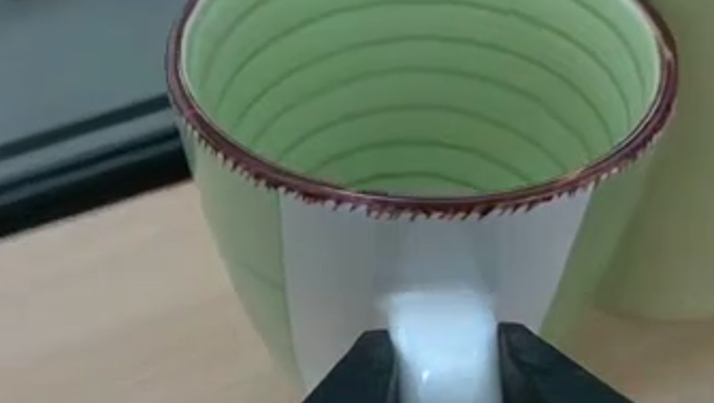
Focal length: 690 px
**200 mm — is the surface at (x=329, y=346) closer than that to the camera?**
yep

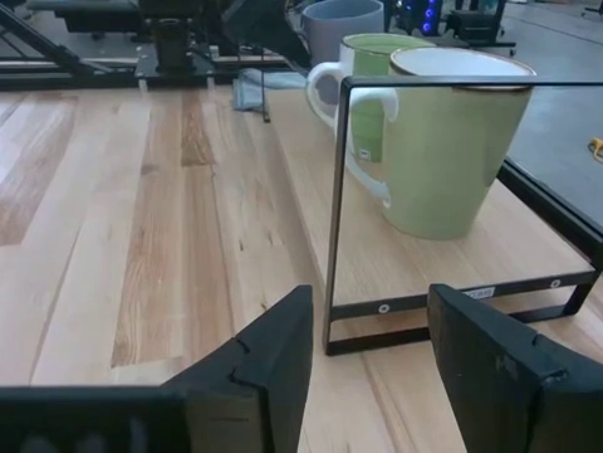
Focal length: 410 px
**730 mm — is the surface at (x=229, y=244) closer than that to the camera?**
yep

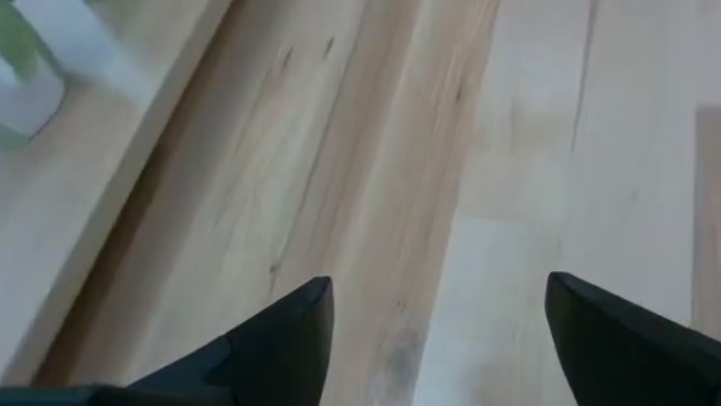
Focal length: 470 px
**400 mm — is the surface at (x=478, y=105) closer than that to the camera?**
yep

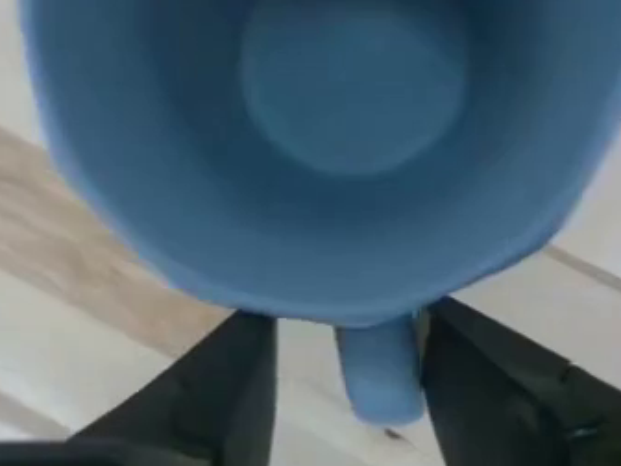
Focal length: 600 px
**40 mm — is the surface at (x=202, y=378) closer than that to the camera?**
nope

